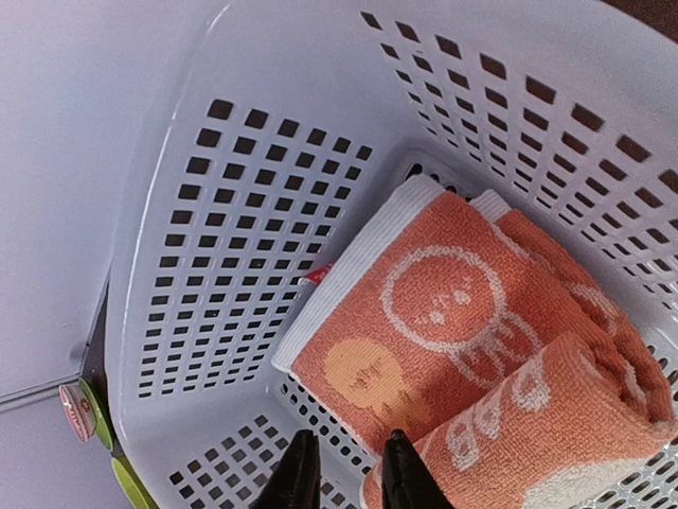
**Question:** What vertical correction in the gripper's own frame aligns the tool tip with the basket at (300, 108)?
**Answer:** up: 8.5cm

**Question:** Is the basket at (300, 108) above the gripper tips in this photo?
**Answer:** yes

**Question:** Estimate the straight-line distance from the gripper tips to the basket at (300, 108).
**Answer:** 10.9cm

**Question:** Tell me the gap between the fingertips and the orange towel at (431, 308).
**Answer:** 6.6cm

